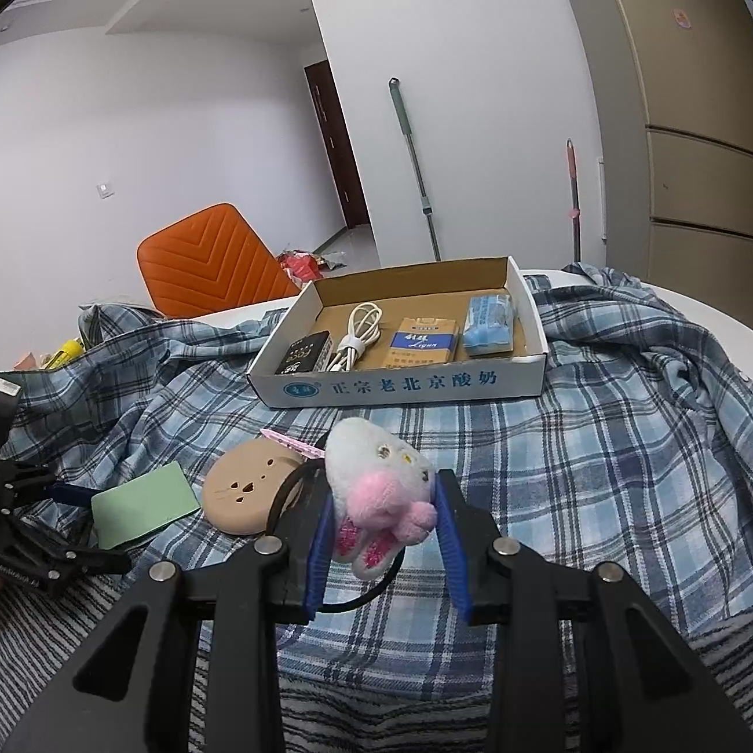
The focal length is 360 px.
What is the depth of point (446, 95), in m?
0.950
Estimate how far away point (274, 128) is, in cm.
255.3
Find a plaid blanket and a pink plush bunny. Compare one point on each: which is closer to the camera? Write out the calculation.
Plaid blanket: at (651, 459), depth ≈ 18.3 cm
Pink plush bunny: at (381, 482), depth ≈ 10.0 cm
Compare the depths: 10.0 < 18.3
Closer to the camera: pink plush bunny
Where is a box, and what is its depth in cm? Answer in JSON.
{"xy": [439, 288], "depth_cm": 40.0}
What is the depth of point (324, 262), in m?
2.946
